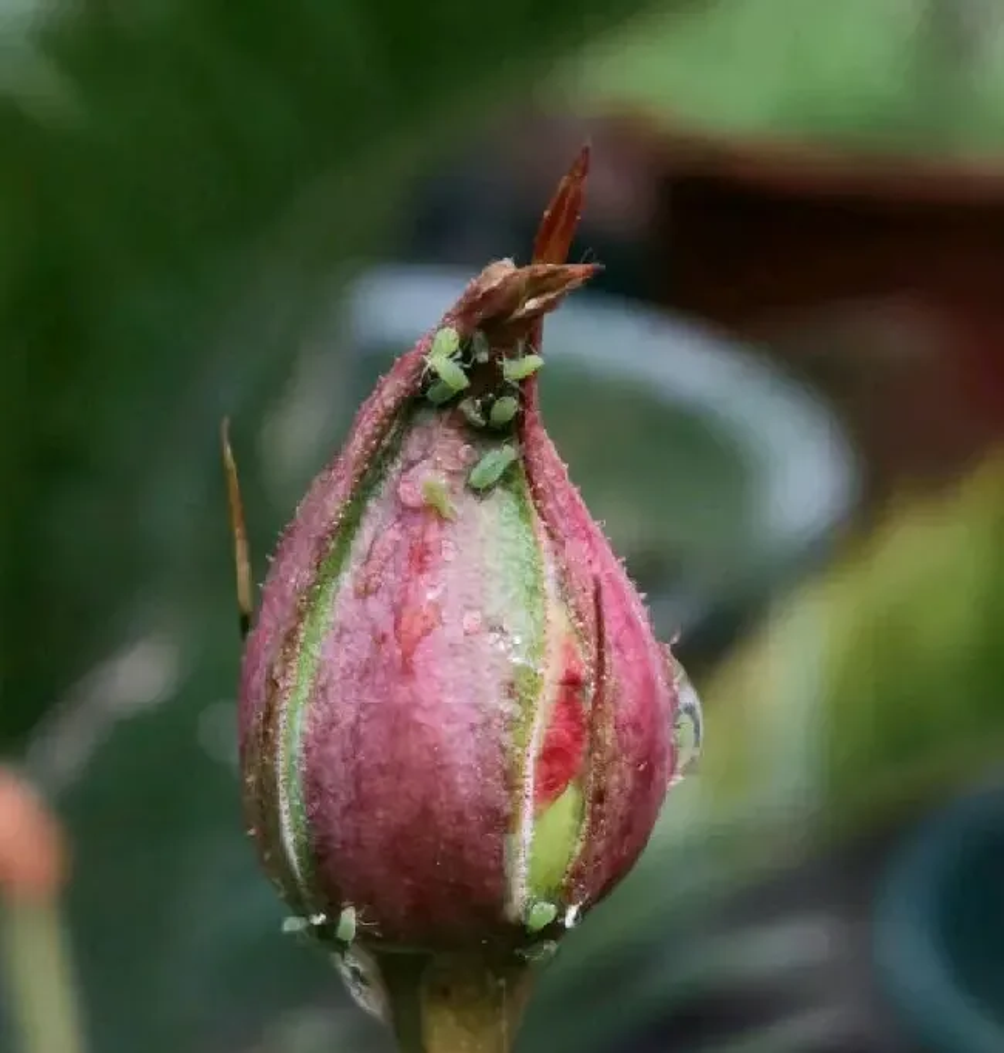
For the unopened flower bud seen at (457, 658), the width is 0.018 meters.
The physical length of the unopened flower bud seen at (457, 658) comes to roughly 0.034 meters.
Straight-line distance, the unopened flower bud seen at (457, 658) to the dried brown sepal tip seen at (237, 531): 0.014 meters.
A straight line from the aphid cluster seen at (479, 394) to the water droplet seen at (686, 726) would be 0.022 meters long.
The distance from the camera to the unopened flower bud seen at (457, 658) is 0.102 meters.
